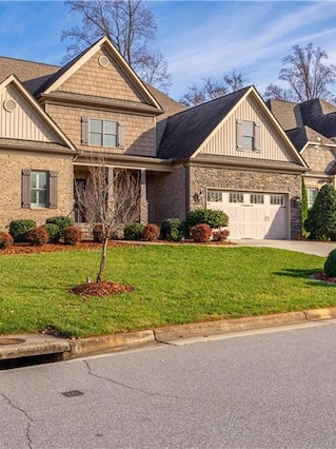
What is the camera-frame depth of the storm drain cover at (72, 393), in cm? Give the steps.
Edges: (62, 395), (83, 392)
Actual span across the view ≈ 22.7 cm
Apparent span = √((83 - 62)² + (395 - 392)²) = 21 px
Focal length ≈ 520 px
Depth = focal length × actual span / apparent span = 520 × 22.7 / 21 = 562.1 cm
